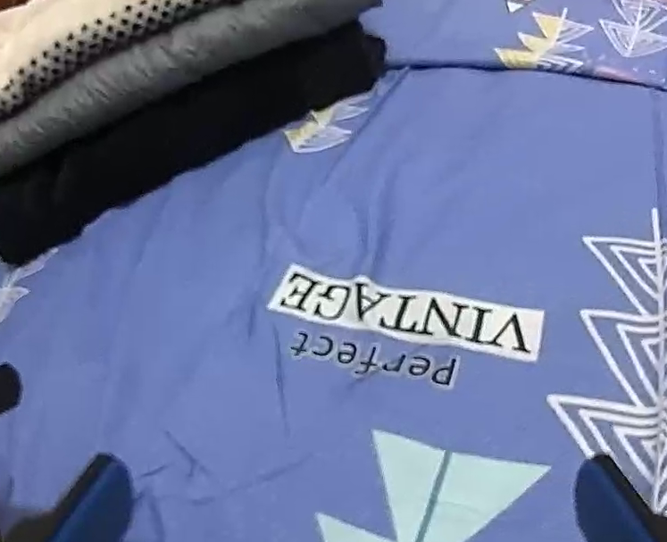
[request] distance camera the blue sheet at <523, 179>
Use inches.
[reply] about 15.3 inches
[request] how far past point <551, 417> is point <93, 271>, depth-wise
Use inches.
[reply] about 8.2 inches
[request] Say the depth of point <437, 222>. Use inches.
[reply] about 14.7 inches
